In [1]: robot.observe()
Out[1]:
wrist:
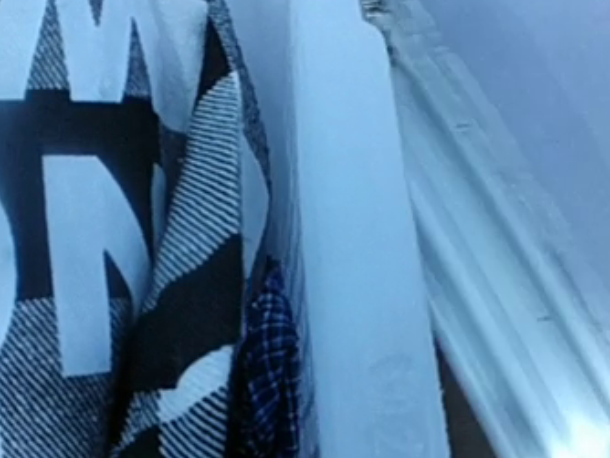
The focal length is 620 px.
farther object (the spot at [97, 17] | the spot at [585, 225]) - the spot at [585, 225]
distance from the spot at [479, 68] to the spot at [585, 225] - 7.8 cm
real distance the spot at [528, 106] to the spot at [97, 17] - 16.5 cm
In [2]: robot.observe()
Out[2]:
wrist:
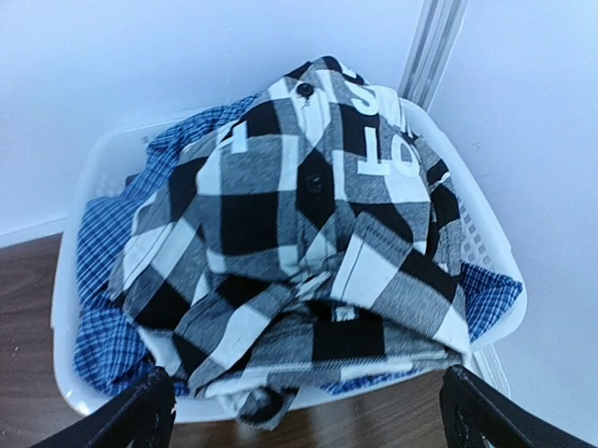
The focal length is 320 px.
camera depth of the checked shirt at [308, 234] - 19.3 cm
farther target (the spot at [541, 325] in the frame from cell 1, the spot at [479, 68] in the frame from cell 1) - the spot at [479, 68] in the frame from cell 1
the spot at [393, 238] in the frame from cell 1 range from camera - 9.6 cm
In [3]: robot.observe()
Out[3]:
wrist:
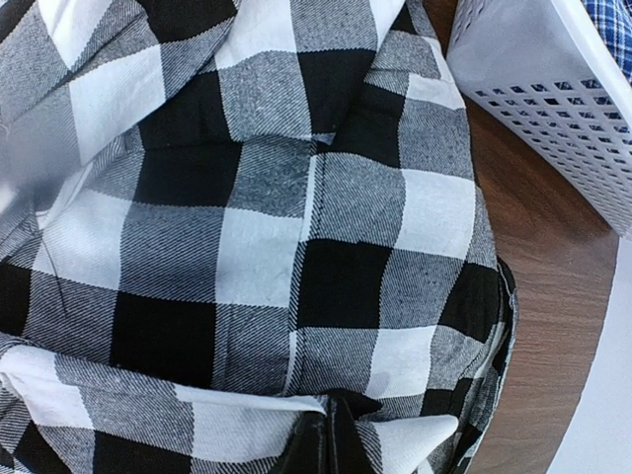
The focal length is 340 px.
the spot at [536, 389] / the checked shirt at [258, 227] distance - 25.5 cm
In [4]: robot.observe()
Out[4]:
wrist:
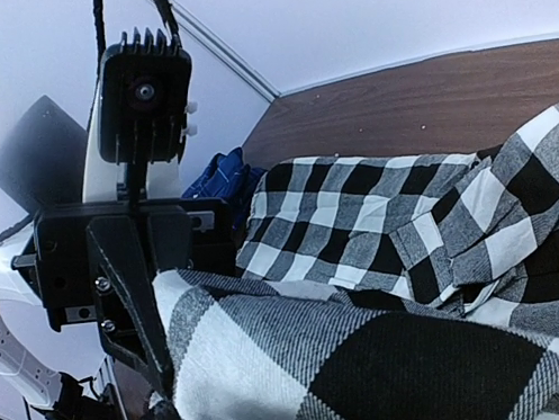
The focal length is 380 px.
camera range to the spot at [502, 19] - 37.9 cm
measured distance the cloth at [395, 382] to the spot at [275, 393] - 2.5 cm
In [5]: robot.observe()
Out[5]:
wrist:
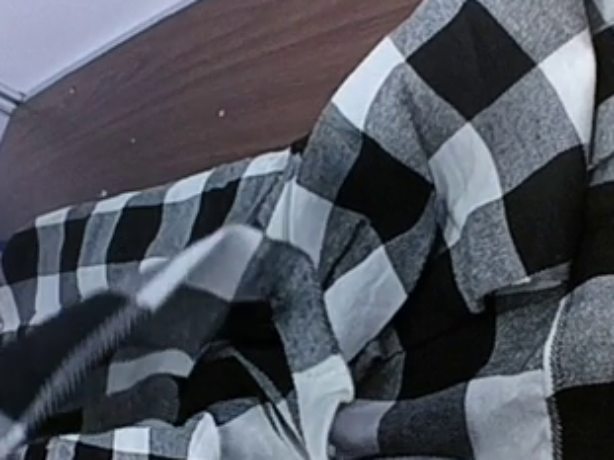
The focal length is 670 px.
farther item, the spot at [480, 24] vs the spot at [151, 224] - the spot at [151, 224]
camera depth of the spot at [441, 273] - 26.0 cm
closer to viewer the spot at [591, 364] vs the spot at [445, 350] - the spot at [591, 364]
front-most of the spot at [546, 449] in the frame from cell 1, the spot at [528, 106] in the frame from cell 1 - the spot at [546, 449] in the frame from cell 1
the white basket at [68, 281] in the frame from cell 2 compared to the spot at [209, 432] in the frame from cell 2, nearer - the white basket at [68, 281] in the frame from cell 2
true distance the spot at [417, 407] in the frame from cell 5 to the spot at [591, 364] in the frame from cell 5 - 7.1 cm
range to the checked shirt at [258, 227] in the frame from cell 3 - 12.6 cm
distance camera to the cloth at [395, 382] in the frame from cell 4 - 6.4 cm
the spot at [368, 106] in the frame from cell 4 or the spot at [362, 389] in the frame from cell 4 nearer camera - the spot at [362, 389] in the frame from cell 4
